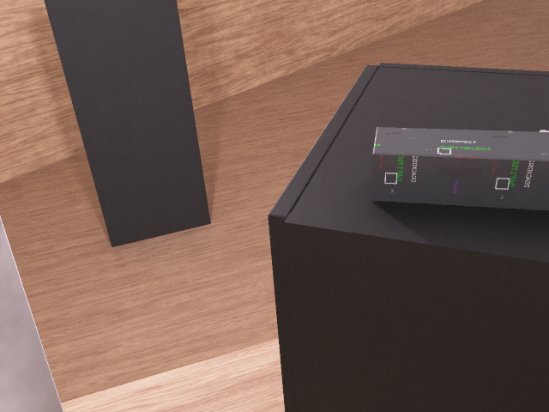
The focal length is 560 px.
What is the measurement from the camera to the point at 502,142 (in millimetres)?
373

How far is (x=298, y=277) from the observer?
398 millimetres

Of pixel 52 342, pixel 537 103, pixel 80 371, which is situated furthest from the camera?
pixel 52 342

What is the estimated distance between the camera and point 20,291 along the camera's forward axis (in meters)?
0.407

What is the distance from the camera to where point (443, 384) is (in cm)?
40.4

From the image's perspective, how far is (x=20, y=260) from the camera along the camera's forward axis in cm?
217.1

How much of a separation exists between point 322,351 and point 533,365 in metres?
0.147

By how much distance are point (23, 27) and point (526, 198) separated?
263.3 centimetres

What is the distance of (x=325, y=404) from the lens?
463 mm

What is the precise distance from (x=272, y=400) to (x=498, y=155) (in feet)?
1.796

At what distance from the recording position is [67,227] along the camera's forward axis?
234.7 cm

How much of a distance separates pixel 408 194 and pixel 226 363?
1.819 feet

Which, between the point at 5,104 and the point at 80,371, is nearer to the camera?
the point at 80,371

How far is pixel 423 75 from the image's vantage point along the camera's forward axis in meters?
0.588

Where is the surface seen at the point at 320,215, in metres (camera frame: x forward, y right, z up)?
(0.381, 0.031, -0.007)

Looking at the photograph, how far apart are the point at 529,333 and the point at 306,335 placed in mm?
155

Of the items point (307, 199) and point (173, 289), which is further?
point (173, 289)

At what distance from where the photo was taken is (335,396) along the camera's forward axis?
453mm

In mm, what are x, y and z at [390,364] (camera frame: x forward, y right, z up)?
(412, 85, -115)

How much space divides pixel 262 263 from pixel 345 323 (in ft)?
5.447

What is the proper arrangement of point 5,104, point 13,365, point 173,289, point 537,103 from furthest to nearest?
point 5,104
point 173,289
point 537,103
point 13,365

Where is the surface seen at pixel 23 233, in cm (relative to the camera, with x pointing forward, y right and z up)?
(232.6, -103.3, -11.5)

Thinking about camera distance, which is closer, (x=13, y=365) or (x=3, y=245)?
(x=3, y=245)
